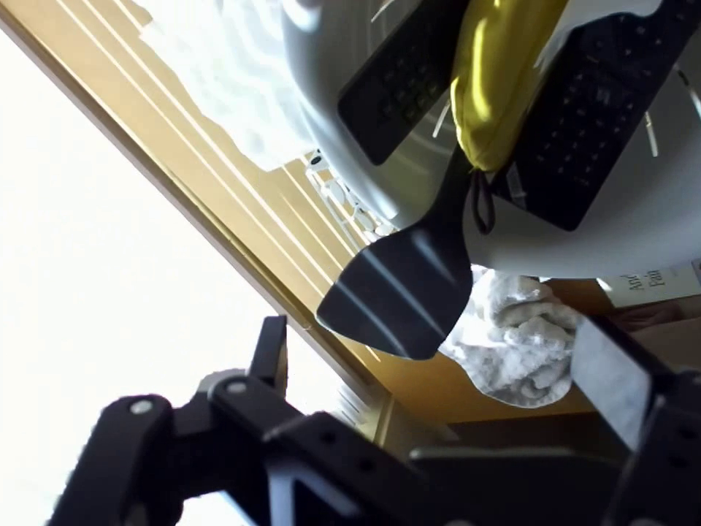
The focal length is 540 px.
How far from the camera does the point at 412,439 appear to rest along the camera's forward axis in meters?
0.834

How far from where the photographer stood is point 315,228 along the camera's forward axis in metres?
0.585

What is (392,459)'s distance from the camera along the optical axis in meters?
0.087

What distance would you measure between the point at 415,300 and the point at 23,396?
42.0 centimetres

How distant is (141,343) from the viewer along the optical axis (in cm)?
60.5

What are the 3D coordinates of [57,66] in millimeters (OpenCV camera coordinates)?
(-291, -195, 524)

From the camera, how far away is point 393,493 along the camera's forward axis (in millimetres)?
77

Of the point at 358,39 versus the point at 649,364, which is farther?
the point at 358,39

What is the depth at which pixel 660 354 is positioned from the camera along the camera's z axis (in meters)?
0.531

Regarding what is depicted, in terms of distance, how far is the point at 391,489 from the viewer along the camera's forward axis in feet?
0.255

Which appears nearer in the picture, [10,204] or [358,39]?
[358,39]

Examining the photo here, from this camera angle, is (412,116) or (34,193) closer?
(412,116)

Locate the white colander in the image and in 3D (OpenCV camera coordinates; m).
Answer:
[688, 197], at (0.184, -0.036, 0.299)

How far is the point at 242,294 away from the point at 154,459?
600mm

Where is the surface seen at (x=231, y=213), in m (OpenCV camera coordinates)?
(-0.136, -0.056, 0.605)

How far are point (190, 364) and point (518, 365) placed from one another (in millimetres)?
380

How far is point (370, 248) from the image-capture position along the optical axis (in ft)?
1.068

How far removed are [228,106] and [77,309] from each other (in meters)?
0.269
